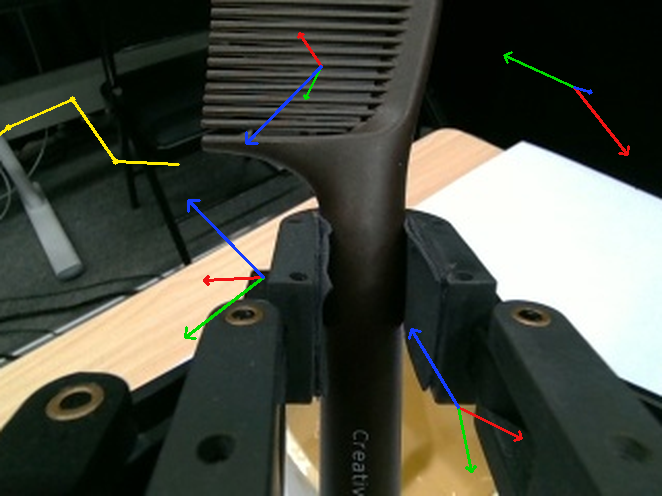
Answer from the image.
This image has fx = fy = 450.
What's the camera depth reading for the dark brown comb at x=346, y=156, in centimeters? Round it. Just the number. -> 10
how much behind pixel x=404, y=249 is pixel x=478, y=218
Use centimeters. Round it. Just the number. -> 30
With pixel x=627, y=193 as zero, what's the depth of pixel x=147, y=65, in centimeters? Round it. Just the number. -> 84
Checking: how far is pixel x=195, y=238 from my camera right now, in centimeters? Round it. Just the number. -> 132
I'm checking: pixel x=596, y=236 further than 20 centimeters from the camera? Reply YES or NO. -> YES.
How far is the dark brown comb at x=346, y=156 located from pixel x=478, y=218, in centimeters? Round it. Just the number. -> 33
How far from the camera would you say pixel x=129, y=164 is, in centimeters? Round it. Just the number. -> 125
